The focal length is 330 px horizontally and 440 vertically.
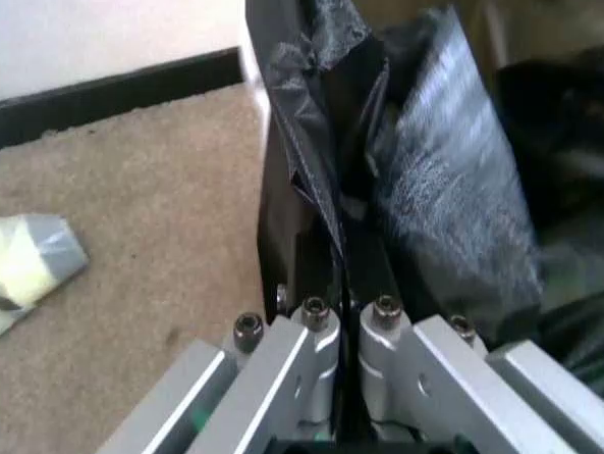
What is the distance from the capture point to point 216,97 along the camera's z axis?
0.560m

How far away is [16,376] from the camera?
13.41 inches

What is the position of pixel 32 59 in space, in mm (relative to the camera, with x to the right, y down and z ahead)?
(-352, -163, 426)

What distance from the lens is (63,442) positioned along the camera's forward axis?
0.321 metres

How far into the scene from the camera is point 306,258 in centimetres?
11.1

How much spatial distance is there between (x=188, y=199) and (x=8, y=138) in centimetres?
26.0

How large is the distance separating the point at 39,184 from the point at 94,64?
0.473 feet

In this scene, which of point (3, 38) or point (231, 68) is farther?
point (231, 68)

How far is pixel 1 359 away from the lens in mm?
346

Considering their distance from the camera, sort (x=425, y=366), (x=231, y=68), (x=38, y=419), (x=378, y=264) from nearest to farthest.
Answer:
(x=425, y=366), (x=378, y=264), (x=38, y=419), (x=231, y=68)

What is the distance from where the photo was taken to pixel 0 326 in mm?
342

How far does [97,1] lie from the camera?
42.1 centimetres

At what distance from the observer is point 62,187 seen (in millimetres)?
445

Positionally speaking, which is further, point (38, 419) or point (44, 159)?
point (44, 159)

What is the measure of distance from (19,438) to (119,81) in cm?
35.9

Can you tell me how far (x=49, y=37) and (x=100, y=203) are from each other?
17.0 centimetres

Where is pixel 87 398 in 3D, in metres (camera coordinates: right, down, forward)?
(-0.222, 0.133, 0.340)

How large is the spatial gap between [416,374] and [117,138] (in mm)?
531

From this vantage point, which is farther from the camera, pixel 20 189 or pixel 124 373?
pixel 20 189

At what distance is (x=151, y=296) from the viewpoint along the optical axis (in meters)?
0.395

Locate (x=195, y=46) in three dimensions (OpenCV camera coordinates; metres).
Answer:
(-0.167, -0.213, 0.516)

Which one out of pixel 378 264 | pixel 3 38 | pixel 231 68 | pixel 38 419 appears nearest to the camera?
pixel 378 264

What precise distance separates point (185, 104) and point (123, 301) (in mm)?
269
